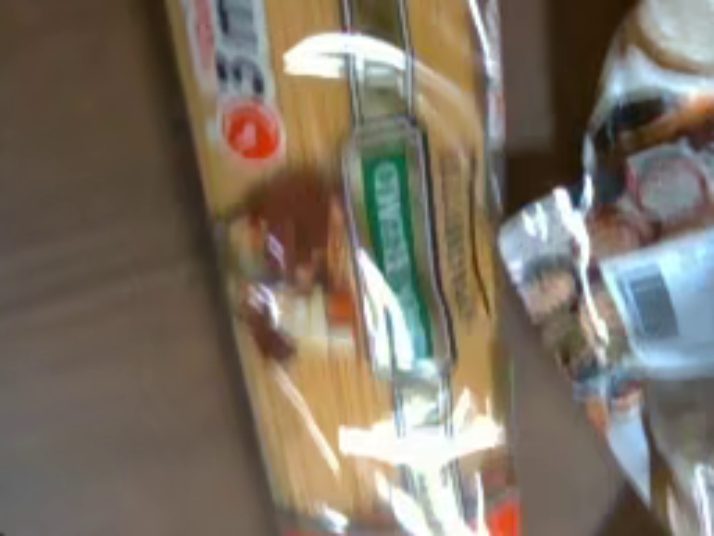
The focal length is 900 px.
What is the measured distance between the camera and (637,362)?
0.911 ft

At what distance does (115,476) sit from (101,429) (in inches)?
0.80

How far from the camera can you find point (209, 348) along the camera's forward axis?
31.1 centimetres

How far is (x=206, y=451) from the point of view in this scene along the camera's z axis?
1.077 feet

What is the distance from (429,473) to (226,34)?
0.145 metres

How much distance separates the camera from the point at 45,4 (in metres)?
0.269

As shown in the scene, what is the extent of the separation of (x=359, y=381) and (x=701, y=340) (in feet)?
0.344

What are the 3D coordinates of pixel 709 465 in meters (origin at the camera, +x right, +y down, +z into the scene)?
(0.113, 0.064, 0.278)

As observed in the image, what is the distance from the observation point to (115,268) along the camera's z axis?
0.989ft

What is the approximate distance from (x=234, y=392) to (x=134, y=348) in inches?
1.42

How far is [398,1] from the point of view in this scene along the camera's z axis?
0.229 meters

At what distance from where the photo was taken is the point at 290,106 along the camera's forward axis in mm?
235

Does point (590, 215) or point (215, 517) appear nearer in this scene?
point (590, 215)

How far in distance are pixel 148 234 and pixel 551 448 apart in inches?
6.14

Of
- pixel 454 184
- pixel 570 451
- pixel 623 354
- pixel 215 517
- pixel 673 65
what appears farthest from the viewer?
pixel 215 517

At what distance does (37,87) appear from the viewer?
0.279 metres

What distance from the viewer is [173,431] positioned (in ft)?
1.069

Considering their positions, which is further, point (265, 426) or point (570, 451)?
point (570, 451)

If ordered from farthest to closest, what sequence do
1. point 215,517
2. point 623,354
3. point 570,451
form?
point 215,517
point 570,451
point 623,354

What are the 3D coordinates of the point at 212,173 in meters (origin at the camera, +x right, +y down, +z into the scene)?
(-0.038, -0.026, 0.253)

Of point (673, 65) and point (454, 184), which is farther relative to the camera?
point (454, 184)

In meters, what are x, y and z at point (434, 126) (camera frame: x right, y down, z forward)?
(0.022, -0.039, 0.246)

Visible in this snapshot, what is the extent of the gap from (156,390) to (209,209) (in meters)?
0.086
